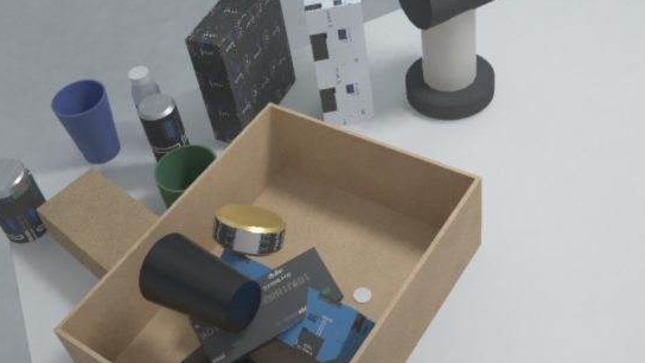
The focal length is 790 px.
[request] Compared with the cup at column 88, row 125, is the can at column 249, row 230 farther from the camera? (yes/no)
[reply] no
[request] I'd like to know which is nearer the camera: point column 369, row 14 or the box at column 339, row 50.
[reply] the box at column 339, row 50
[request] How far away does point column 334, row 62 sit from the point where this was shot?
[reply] 1.09 metres
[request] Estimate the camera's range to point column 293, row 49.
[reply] 2.83 metres
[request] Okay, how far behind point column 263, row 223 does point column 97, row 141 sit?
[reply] 0.23 metres
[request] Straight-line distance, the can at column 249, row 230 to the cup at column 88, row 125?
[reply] 0.36 metres
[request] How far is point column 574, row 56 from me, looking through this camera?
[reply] 1.21 metres
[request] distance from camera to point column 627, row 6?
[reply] 1.27 metres
